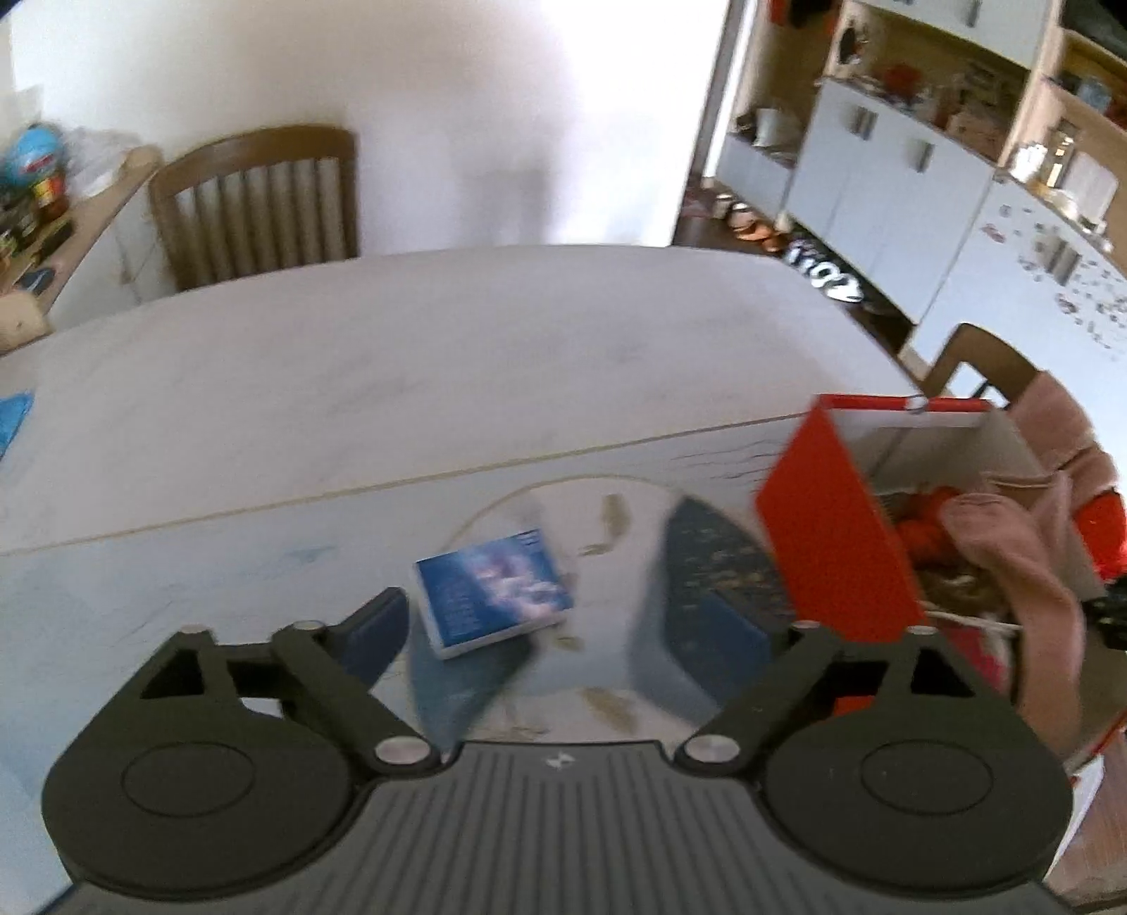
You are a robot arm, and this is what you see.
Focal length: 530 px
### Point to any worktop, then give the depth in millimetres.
column 423, row 367, 412 mm

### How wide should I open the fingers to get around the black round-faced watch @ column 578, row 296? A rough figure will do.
No black round-faced watch in this image.

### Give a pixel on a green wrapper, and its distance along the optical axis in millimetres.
Green wrapper not visible.

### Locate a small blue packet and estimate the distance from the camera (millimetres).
column 494, row 592, 270 mm

